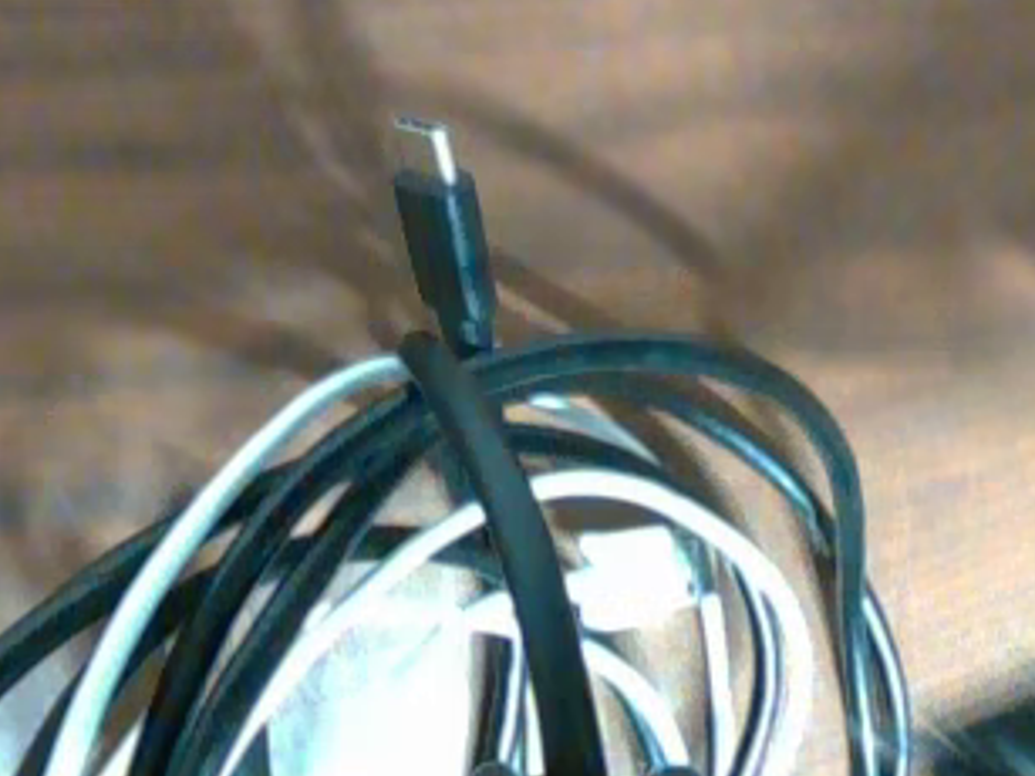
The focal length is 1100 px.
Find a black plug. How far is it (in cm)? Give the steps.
Pixel: (436, 194)
Endpoints: (419, 122), (471, 355)
Size in the image = √((471 - 419)² + (355 - 122)²) = 239 px
Actual size ≈ 3.5 cm
Distance from the camera = focal length × actual size / size in the image = 1100 × 3.5 / 239 = 16.1 cm
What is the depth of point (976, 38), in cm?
20.4
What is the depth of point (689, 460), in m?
0.19
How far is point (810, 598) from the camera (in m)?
0.20
